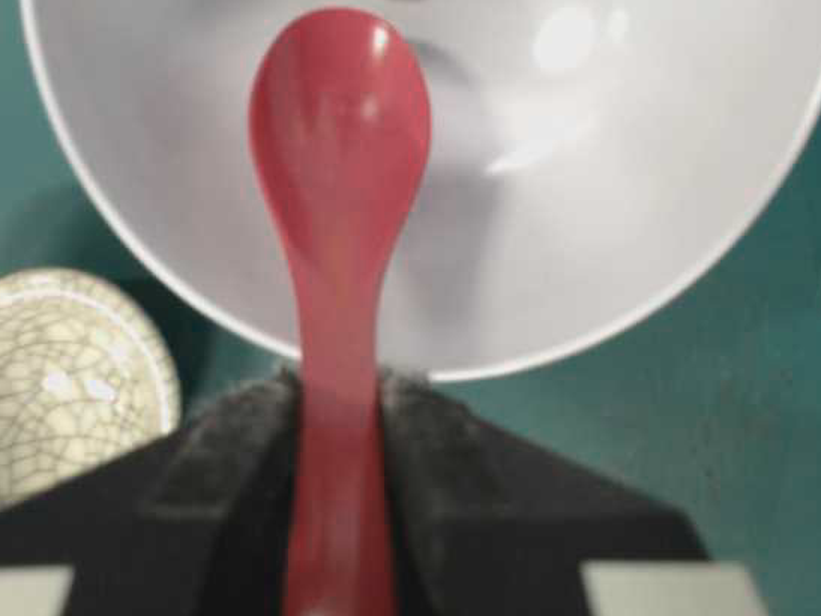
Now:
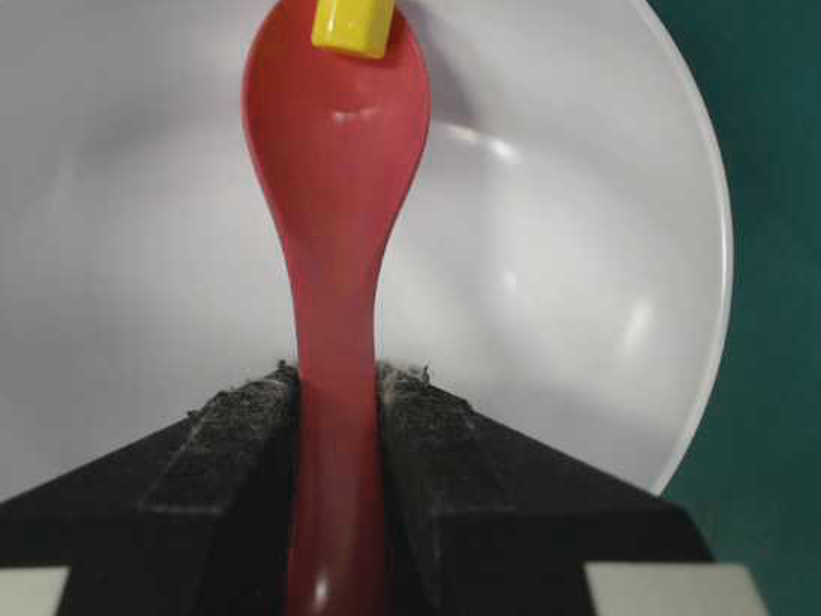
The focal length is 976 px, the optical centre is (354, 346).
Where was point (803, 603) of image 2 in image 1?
out of view
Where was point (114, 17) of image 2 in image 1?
out of view
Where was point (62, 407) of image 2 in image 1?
[184, 101]
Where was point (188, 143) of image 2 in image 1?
out of view
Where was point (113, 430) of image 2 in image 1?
[232, 132]
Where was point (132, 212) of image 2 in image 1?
out of view
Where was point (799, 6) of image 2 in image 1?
out of view
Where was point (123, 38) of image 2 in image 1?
out of view
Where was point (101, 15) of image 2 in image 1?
out of view
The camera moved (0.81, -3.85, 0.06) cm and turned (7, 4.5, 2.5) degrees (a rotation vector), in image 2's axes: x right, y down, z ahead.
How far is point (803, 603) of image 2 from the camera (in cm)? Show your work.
Same point in image 1: out of view, so can't triangulate
Estimated depth ≈ 26.4 cm
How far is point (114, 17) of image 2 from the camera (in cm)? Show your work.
Same point in image 1: out of view, so can't triangulate
Estimated depth ≈ 18.7 cm
